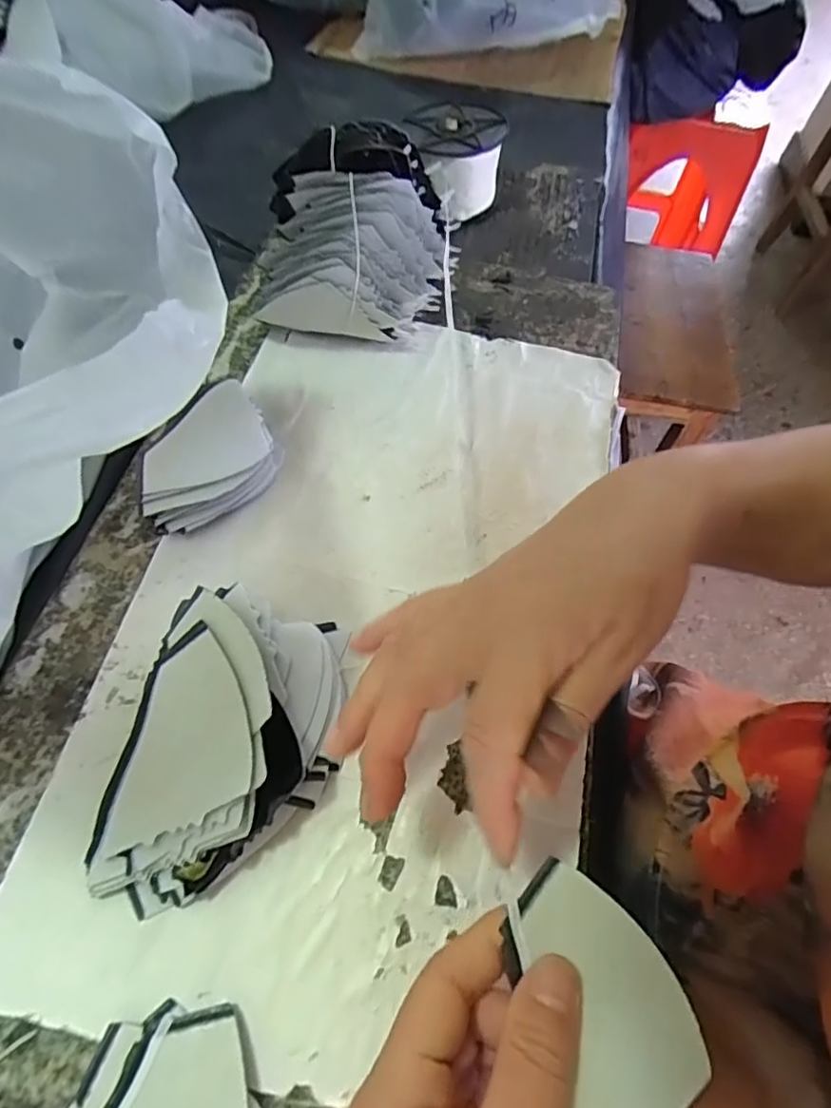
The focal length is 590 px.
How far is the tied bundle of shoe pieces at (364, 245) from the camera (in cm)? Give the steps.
Opposite edges: (361, 121), (361, 340)
Real size ~ 16.2 cm
Size in the image = 340 - 121 = 219 px
Distance = focal length * real size / size in the image = 590 * 16.2 / 219 = 43.6 cm
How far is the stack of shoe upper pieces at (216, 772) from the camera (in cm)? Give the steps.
Opposite edges: (256, 606), (139, 919)
Real size ~ 15.1 cm
Size in the image = sqrt((256 - 139)**2 + (919 - 606)**2) = 334 px
Distance = focal length * real size / size in the image = 590 * 15.1 / 334 = 26.7 cm
